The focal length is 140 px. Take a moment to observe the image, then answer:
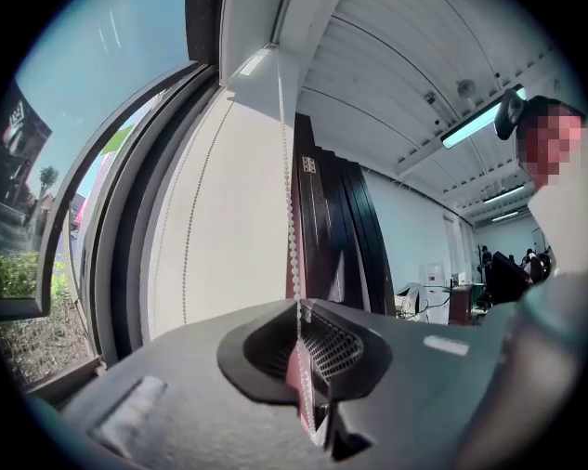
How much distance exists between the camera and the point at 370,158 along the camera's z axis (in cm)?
178.0

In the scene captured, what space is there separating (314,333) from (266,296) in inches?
5.79

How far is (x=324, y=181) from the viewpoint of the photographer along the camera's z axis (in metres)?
0.496

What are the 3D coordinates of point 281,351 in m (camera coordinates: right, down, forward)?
(-0.008, 0.081, 0.081)

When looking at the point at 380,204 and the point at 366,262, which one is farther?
the point at 380,204

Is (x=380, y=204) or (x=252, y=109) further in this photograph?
(x=380, y=204)

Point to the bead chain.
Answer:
(288, 182)

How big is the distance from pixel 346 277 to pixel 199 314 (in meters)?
0.405

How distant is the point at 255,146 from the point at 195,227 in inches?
8.42

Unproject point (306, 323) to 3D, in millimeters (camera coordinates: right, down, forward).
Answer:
(9, 67, 95)

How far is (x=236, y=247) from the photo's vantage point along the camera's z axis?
0.730 feet

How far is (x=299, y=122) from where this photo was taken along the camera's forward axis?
0.385 metres

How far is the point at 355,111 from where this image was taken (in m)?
1.156

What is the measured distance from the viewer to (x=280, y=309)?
0.281 ft

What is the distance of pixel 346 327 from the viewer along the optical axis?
0.065 meters

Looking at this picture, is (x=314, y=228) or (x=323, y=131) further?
(x=323, y=131)

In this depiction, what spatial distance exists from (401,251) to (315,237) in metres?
2.044

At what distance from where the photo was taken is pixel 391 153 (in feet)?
5.363
